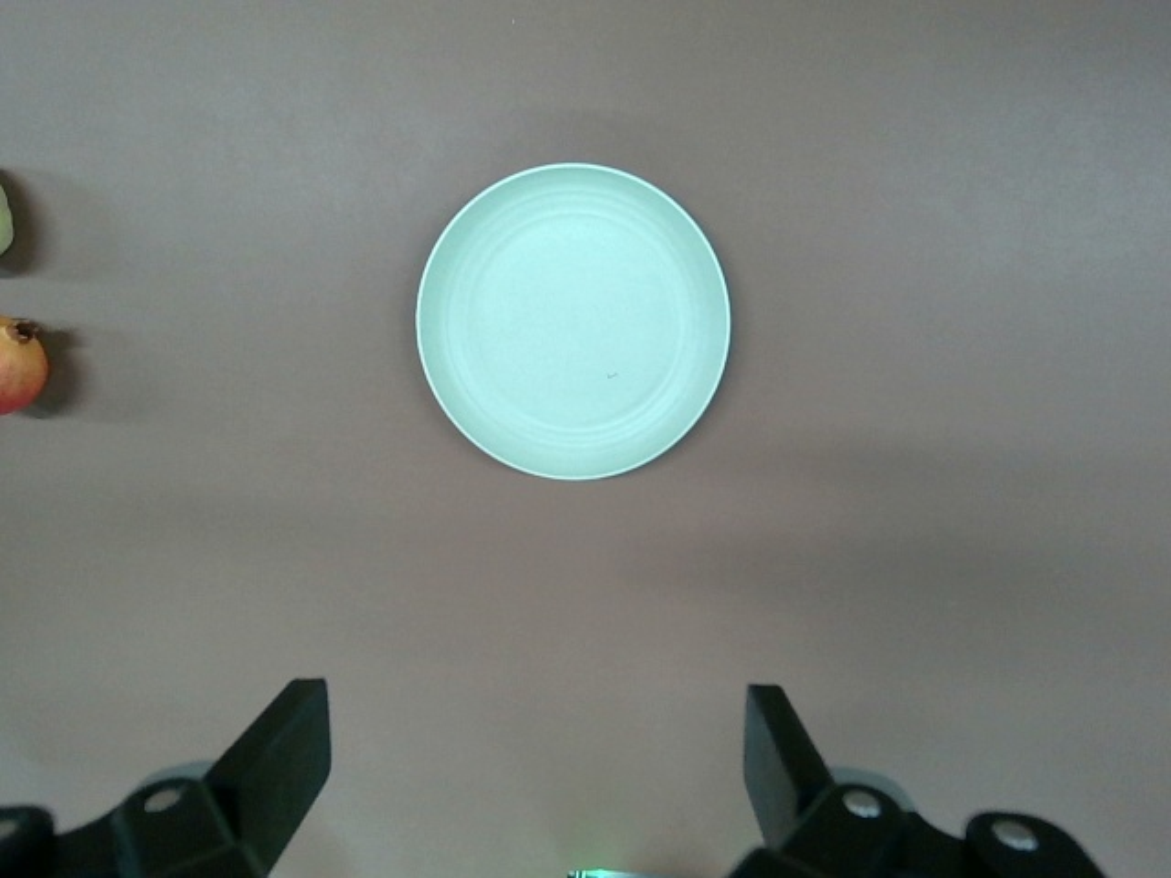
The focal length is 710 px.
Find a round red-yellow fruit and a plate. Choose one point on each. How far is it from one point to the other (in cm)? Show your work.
Round red-yellow fruit: at (22, 355), depth ≈ 51.4 cm
Plate: at (575, 315), depth ≈ 52.6 cm
Offset across the image ≈ 40.6 cm
Depth offset = 52.6 − 51.4 = 1.2 cm
Total distance = √(offset across the image² + depth offset²) = √(40.6² + 1.2²) = 40.6 cm
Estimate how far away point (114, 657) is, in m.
0.619
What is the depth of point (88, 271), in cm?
53.8
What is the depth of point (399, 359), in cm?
54.5
